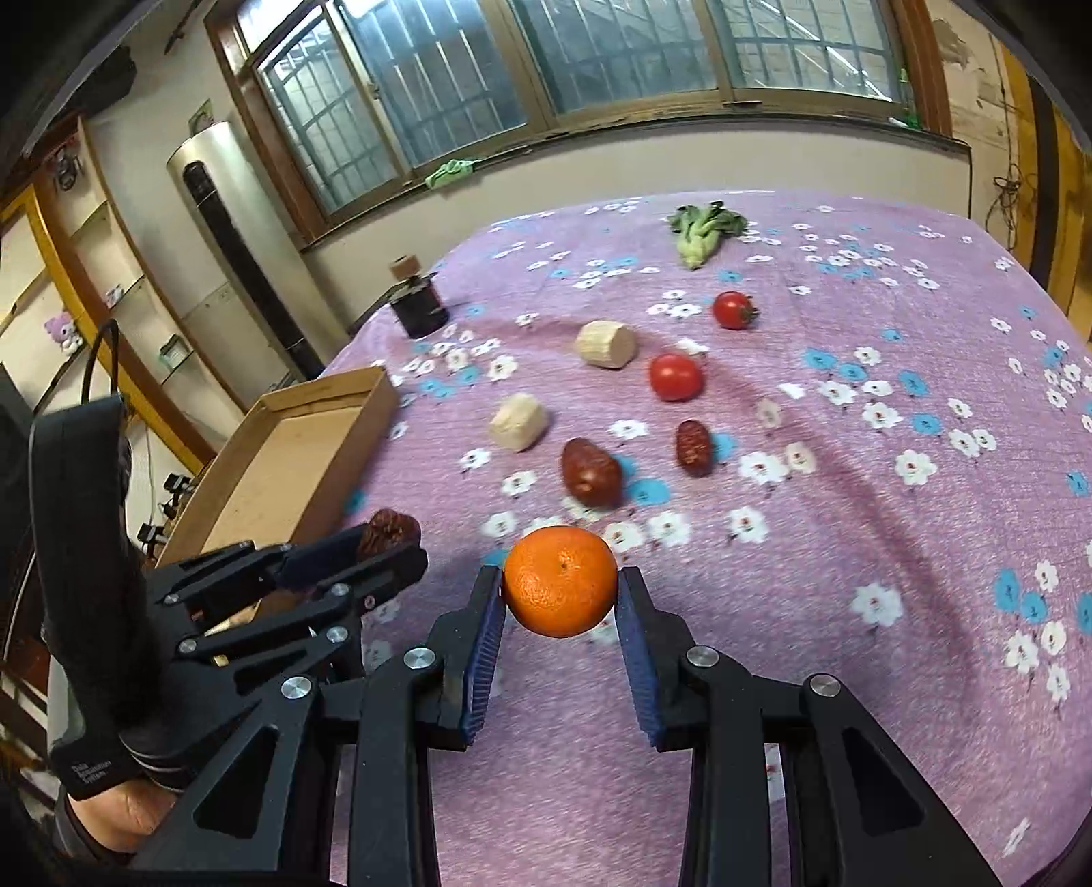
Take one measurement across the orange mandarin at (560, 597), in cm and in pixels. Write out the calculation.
True size ≈ 3.2 cm
Edges: (560, 525), (560, 638)
Size in the image = 638 − 525 = 113 px
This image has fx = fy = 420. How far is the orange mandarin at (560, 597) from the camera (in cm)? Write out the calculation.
Distance from the camera = focal length × true size / size in the image = 420 × 3.2 / 113 = 11.9 cm
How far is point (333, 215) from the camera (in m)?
1.600
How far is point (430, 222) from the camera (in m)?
1.400
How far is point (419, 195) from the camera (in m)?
1.315
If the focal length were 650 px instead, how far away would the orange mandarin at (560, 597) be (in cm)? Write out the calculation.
Distance from the camera = focal length × true size / size in the image = 650 × 3.2 / 113 = 18.4 cm
